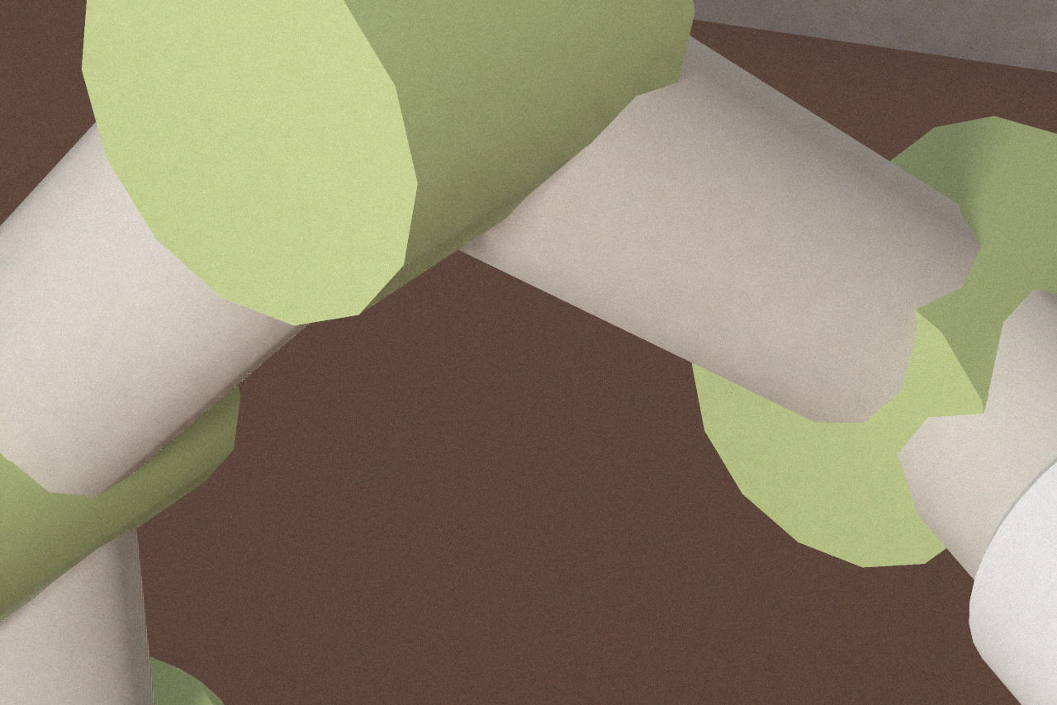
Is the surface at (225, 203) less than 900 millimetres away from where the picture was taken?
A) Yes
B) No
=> A)
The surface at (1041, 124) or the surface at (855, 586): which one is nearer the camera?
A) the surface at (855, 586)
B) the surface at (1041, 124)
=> A)
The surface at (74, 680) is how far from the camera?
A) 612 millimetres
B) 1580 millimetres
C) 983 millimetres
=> A)
